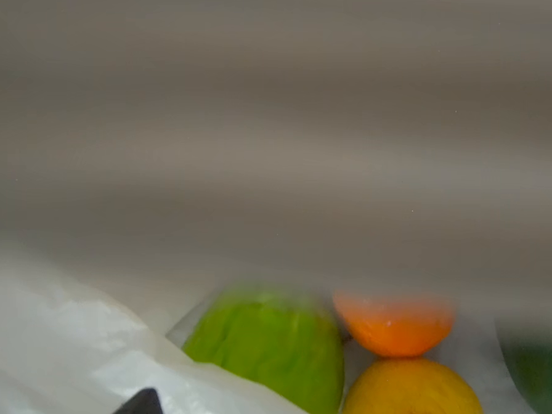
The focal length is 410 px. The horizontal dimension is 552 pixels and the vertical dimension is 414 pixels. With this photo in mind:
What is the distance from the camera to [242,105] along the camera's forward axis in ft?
0.887

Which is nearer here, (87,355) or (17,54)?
(87,355)

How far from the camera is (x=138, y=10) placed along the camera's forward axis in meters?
0.302

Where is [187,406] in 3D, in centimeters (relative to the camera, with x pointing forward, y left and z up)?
(23.5, 4.1, -9.4)

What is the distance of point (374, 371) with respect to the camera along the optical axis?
0.690ft

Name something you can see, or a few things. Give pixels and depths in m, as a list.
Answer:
- light green fruit (270, 353): 0.218 m

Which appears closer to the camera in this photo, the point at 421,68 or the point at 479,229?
the point at 479,229

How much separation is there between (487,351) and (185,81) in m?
0.236

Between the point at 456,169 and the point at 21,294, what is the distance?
0.259m

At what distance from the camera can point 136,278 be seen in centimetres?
26.4

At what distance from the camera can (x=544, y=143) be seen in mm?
220

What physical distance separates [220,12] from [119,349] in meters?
0.202

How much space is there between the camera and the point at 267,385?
0.215 metres

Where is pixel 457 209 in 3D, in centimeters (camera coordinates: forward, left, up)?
(22.6, -10.6, -0.1)

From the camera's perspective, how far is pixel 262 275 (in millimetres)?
246

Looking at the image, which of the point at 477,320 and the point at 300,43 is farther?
the point at 300,43

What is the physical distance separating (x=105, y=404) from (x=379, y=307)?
152 millimetres

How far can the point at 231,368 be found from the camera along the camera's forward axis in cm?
22.1
